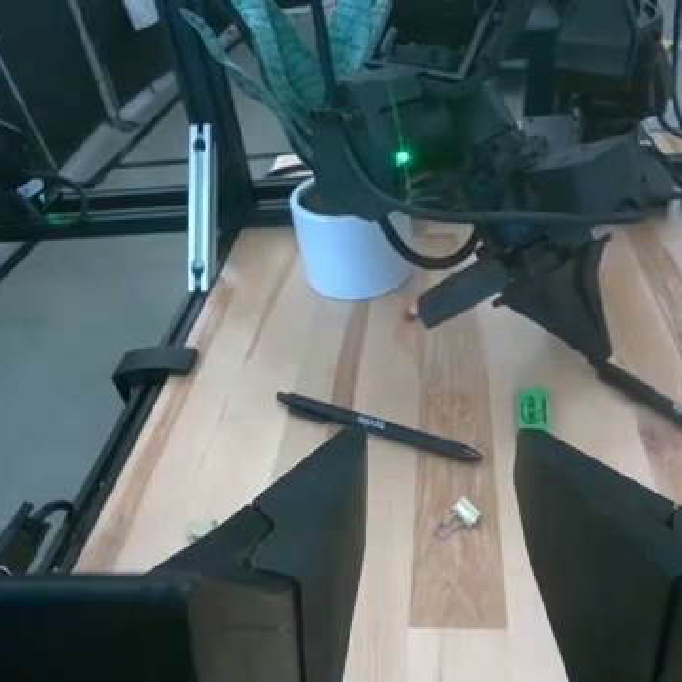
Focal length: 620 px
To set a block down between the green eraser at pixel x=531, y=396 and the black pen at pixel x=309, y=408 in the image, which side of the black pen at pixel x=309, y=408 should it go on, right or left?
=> right
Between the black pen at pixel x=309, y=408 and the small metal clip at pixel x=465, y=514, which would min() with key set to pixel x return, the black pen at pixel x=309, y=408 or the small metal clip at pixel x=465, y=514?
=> the black pen
